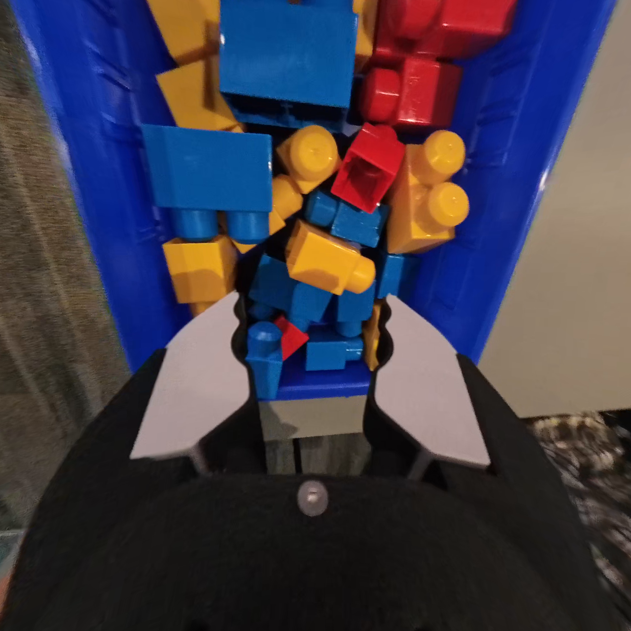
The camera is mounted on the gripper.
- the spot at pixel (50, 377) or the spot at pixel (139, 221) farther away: spot at pixel (50, 377)
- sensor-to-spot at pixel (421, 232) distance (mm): 173
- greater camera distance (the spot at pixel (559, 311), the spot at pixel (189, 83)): spot at pixel (559, 311)
